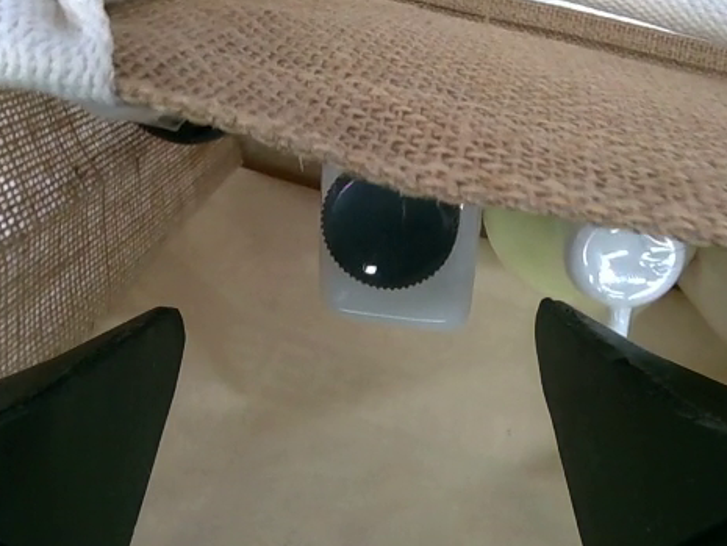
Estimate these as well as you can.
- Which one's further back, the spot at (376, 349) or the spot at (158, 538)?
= spot at (376, 349)
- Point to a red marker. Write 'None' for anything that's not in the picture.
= None
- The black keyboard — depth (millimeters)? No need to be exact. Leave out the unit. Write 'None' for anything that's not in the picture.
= None
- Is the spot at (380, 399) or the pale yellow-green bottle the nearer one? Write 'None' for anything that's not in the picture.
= pale yellow-green bottle
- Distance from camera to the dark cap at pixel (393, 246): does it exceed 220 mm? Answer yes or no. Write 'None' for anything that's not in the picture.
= no
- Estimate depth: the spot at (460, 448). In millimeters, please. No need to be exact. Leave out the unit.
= 248
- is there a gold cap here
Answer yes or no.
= no
